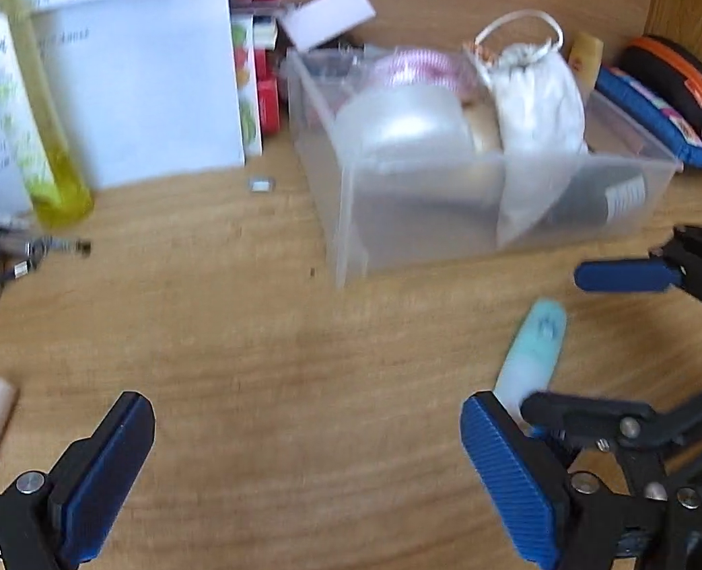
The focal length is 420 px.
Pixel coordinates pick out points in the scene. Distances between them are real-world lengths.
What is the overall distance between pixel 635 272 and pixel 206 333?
21.6cm

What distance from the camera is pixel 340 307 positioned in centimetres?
21.1

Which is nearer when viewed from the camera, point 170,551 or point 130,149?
point 170,551

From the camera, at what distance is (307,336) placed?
0.649 feet

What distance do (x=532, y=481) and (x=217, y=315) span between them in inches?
6.63

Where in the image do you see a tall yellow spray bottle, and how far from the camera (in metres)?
[19, 85], 0.162 metres

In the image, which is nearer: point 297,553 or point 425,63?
point 297,553

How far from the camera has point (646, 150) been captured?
24.8 cm

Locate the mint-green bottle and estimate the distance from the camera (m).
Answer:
[534, 354], 0.185 m

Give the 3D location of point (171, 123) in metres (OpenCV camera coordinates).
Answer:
(-0.123, -0.114, 0.255)

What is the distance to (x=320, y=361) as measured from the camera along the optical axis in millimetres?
189

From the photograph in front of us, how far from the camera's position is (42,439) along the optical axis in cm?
14.4

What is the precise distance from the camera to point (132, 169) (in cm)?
27.1

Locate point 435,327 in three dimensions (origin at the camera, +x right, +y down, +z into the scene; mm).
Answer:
(43, 21, 207)

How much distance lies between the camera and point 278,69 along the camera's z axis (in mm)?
286

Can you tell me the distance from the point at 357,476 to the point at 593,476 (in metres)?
0.103

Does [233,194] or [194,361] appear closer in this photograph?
[194,361]

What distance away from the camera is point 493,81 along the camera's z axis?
0.618 feet

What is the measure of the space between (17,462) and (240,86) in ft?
0.892
